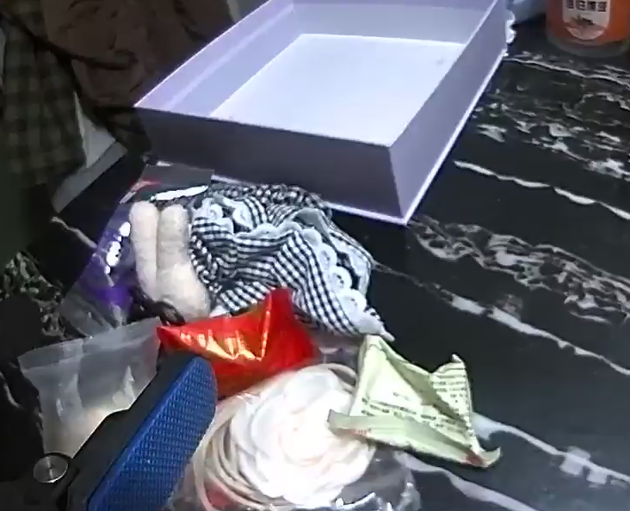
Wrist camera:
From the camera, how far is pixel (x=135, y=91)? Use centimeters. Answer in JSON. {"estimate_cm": 86.2}
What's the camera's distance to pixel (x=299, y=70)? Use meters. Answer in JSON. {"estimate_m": 0.466}
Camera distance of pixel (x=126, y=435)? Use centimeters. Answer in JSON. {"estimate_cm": 8.7}
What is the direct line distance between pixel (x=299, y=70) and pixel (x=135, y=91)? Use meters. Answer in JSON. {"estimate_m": 0.512}
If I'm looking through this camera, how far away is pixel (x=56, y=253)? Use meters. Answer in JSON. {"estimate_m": 0.384}
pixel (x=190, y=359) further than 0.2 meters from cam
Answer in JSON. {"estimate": false}
